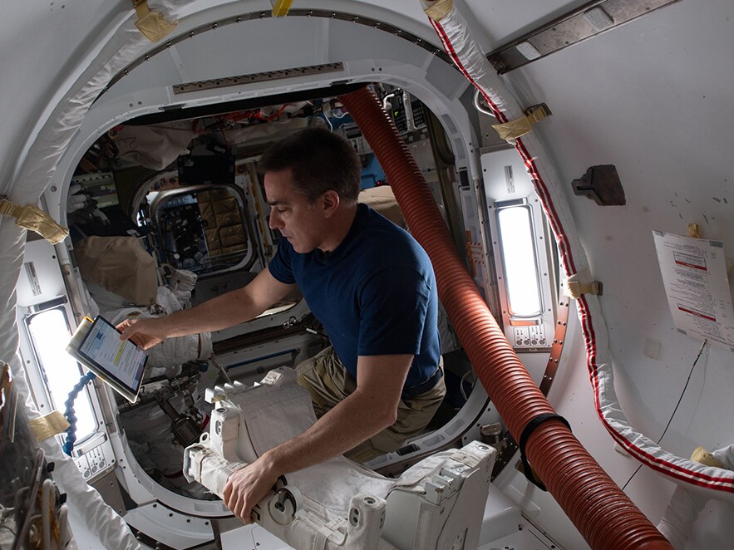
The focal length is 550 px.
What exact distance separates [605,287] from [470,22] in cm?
141

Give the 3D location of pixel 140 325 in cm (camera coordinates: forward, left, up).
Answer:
(275, 116, -26)

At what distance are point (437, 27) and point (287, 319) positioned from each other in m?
3.67

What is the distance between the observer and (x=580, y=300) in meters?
2.86

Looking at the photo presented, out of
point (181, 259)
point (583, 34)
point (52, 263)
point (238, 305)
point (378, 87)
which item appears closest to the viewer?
point (583, 34)

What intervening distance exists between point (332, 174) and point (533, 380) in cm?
188

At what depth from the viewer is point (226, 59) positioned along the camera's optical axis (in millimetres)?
2822

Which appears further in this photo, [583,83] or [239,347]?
[239,347]

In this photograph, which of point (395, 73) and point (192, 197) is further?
point (192, 197)

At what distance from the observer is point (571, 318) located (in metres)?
3.25

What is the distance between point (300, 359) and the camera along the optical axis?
5.45 m

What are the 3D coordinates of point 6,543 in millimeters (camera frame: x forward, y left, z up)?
(998, 686, -511)

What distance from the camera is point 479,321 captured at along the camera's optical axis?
11.4 ft

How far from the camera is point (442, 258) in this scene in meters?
3.77

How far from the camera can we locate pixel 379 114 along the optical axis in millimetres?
3925

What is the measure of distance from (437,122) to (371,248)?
80.4 inches

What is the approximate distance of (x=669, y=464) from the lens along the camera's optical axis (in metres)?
2.25

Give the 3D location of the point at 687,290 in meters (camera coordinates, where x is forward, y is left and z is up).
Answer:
(2.25, -1.25, -0.06)

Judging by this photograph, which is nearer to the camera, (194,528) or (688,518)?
(688,518)

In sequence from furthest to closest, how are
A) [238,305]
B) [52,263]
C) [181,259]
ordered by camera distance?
[181,259] > [238,305] > [52,263]

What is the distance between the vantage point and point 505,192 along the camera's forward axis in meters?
3.40

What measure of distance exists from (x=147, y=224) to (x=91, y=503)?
4.31m

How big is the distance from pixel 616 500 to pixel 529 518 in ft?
3.31
